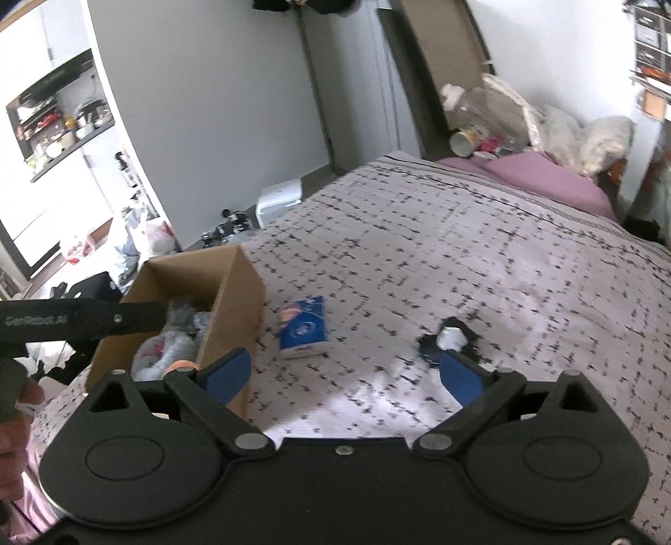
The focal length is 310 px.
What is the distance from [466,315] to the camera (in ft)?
1.030

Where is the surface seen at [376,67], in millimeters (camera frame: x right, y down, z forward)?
(129, -847, 1058)

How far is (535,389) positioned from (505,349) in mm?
230

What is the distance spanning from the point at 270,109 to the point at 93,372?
1.380 metres

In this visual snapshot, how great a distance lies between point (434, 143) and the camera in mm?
668

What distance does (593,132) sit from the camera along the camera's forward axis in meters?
0.452

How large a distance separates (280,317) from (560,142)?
635 millimetres

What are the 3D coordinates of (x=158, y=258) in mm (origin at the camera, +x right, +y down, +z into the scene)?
(-242, -23, 357)

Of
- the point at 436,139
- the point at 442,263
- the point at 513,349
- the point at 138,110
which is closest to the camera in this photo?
the point at 513,349

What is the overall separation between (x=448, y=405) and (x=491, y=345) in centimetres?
7.8

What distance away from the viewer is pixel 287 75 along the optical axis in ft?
4.141

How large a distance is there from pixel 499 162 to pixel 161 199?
1255mm

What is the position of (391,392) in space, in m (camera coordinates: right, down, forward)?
(0.043, 0.106, 0.272)

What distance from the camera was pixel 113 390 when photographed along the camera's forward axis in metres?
0.068

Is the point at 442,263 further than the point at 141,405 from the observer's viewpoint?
Yes

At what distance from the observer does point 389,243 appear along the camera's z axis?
42.8 cm

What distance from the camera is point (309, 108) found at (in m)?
1.429

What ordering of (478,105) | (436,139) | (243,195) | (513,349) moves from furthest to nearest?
(243,195), (436,139), (478,105), (513,349)

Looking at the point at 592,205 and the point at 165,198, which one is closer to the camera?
the point at 592,205

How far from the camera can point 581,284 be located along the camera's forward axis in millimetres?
294

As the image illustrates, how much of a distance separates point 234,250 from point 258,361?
5.06 inches

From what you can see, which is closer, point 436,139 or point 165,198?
point 436,139

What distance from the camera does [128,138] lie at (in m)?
0.935
